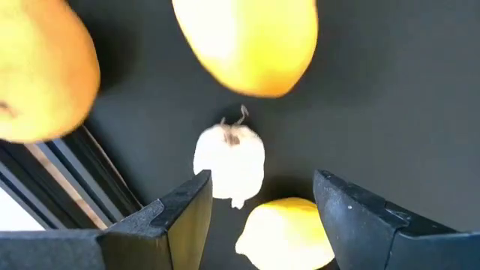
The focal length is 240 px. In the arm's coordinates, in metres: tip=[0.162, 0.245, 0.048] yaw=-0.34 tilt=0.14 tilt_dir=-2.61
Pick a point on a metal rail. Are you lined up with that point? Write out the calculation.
Metal rail: pixel (68, 172)
Going straight down, the gripper lands at: (265, 142)
Offset right in the picture ≈ -0.128 m
Offset up in the picture ≈ -0.025 m
Picture right, in the arm's axes = (cos(yaw), sin(yaw)) = (cos(-0.34), sin(-0.34)) = (0.943, -0.333)
Picture up, in the arm's axes = (-sin(yaw), cos(yaw)) = (0.333, 0.943)
Move = offset right × picture right + offset up × picture up = -0.128 × (0.943, -0.333) + (-0.025) × (0.333, 0.943) = (-0.129, 0.019) m
Goal = tip + move = (0.162, 0.245) + (-0.129, 0.019) = (0.033, 0.264) m
Distance to move = √((-0.129)² + 0.019²) = 0.130 m
Lined up (within 0.02 m)? 0.130 ≥ 0.02, so no
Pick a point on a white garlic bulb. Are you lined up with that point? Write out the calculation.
White garlic bulb: pixel (229, 159)
Going straight down, the gripper lands at: (265, 142)
Offset right in the picture ≈ -0.020 m
Offset up in the picture ≈ -0.004 m
Picture right, in the arm's axes = (cos(yaw), sin(yaw)) = (cos(-0.34), sin(-0.34)) = (0.943, -0.333)
Picture up, in the arm's axes = (-sin(yaw), cos(yaw)) = (0.333, 0.943)
Move = offset right × picture right + offset up × picture up = -0.020 × (0.943, -0.333) + (-0.004) × (0.333, 0.943) = (-0.020, 0.003) m
Goal = tip + move = (0.162, 0.245) + (-0.020, 0.003) = (0.142, 0.248) m
Distance to move = √((-0.020)² + 0.003²) = 0.02022 m
Lined up (within 0.02 m)? 0.02022 ≥ 0.02, so no
